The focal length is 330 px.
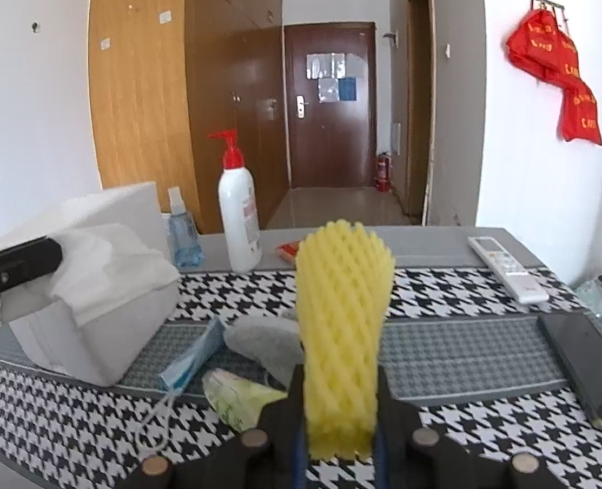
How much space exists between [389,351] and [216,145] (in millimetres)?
1704

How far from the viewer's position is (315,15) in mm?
3227

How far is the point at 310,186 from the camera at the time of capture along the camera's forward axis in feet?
13.365

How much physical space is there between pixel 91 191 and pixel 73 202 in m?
1.379

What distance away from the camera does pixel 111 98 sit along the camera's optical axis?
1375 millimetres

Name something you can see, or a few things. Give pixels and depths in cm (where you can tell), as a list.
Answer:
- green-white packet (240, 398): 22.0 cm
- remote (505, 268): 38.9 cm
- phone (592, 371): 20.7 cm
- blue face mask (192, 360): 27.6 cm
- yellow foam net sleeve (343, 311)
- pump bottle (239, 214): 44.4 cm

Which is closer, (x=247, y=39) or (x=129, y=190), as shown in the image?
(x=129, y=190)

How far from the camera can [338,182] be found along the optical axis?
4003mm

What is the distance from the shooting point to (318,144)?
3.846 metres

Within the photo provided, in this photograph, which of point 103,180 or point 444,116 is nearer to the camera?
point 103,180

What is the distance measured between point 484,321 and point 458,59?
1.574m

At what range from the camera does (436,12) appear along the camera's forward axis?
1.557m

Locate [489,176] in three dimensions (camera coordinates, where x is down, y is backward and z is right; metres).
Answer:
(-0.317, -1.230, 0.788)

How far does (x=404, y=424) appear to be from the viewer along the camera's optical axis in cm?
7.7

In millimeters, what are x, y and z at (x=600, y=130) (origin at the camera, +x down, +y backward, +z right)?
(-606, -1000, 1343)

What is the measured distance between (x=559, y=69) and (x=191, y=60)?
1588 mm

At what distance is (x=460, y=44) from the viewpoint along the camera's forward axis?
1.292m

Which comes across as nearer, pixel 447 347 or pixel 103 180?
pixel 447 347
